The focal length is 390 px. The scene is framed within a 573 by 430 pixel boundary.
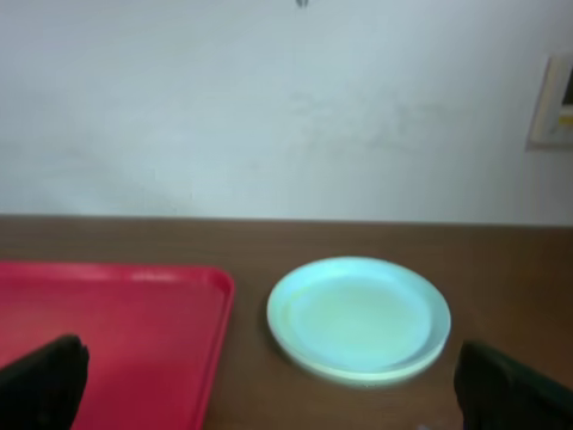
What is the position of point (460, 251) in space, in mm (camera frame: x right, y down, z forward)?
(251, 53, 571)

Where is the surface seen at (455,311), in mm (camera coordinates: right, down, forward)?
(194, 110, 453)

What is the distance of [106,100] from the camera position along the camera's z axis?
1.935 ft

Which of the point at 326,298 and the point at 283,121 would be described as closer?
the point at 326,298

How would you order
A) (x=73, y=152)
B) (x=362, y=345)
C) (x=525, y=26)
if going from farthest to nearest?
(x=73, y=152)
(x=525, y=26)
(x=362, y=345)

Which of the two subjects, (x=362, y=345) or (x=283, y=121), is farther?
(x=283, y=121)

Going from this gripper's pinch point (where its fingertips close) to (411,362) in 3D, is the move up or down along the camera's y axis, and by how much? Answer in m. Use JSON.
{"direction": "down", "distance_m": 0.099}

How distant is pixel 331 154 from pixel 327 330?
294 millimetres

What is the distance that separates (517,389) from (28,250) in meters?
0.654

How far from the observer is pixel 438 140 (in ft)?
1.940

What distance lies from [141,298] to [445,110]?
0.491 meters

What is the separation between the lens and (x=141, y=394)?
34.0 centimetres

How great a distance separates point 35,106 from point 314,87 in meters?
0.445

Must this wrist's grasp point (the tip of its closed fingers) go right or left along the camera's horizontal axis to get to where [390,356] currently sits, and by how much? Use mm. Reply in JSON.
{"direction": "right", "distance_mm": 106}

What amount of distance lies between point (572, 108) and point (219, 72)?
1.629ft

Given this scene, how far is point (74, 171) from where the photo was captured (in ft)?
2.118

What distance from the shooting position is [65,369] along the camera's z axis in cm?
8.3

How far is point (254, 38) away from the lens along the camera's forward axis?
540 mm

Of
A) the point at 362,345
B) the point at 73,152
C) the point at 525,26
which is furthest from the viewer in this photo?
the point at 73,152

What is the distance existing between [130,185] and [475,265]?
550 millimetres

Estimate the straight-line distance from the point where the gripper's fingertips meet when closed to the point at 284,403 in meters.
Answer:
0.276

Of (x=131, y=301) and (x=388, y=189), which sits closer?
(x=131, y=301)

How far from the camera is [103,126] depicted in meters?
0.608

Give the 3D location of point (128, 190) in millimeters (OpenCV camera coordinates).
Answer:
(-274, -42, 657)

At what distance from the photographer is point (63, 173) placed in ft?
2.128

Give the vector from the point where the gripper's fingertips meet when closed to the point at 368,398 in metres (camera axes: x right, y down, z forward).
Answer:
(0.076, 0.127, 0.249)

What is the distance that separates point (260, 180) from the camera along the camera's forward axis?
636 millimetres
